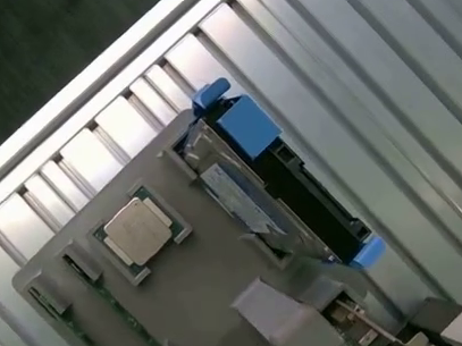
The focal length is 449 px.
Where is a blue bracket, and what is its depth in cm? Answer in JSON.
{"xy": [246, 127], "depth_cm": 21.6}
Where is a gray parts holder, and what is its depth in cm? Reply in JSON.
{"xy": [201, 292], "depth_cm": 36.3}
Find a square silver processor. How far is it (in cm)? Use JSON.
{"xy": [139, 234], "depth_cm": 35.0}
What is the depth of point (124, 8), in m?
1.240
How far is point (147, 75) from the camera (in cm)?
37.8
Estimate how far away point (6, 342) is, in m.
0.368
